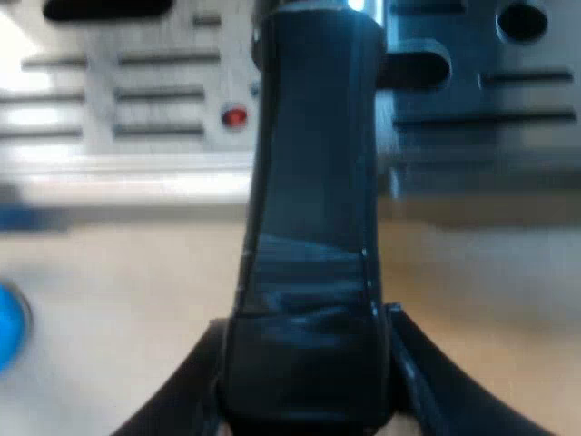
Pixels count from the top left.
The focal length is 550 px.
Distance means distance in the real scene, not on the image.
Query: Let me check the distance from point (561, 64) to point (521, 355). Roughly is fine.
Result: About 13 cm.
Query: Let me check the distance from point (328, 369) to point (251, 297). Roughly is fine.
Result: About 2 cm.
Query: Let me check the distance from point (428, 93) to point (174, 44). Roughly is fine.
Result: About 10 cm.
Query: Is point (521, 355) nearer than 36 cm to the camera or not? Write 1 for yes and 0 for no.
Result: 1
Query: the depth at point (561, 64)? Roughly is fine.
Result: I'd say 21 cm.
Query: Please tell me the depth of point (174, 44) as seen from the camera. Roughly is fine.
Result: 23 cm, roughly.
